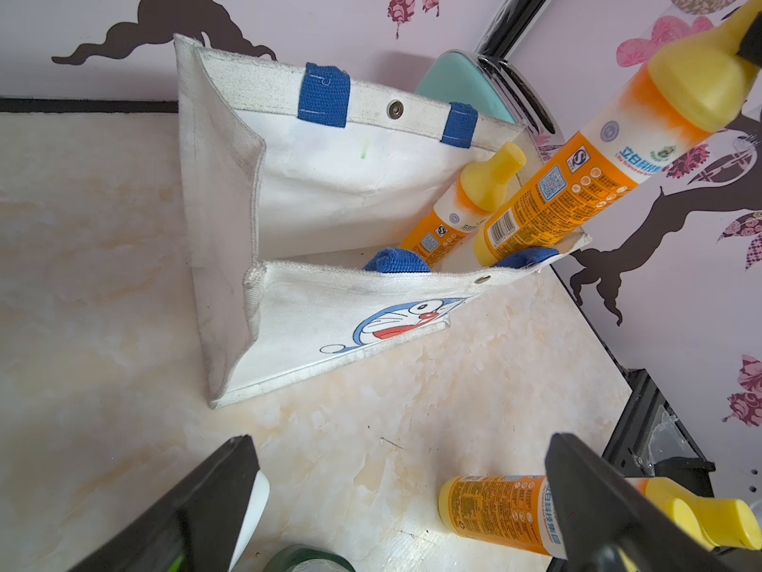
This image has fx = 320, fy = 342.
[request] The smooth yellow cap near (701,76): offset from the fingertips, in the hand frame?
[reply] Move the gripper 0.153 m right, 0.099 m up and 0.123 m forward.
